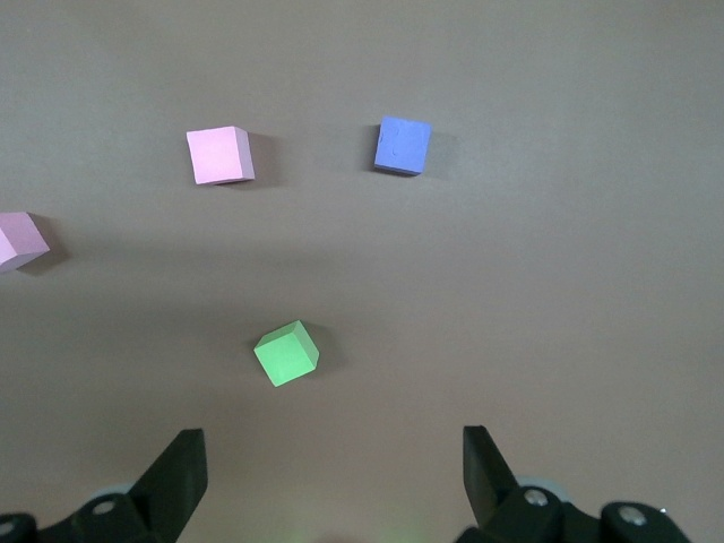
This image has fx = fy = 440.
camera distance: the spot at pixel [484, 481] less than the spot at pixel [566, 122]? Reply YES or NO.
YES
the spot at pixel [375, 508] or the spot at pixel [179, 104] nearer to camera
the spot at pixel [179, 104]
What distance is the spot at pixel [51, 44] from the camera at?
approximately 569 mm
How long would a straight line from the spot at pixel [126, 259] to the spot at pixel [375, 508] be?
approximately 526 mm
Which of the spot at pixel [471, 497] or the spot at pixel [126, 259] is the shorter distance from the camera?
the spot at pixel [471, 497]
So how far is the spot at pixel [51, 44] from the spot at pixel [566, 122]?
approximately 683 mm
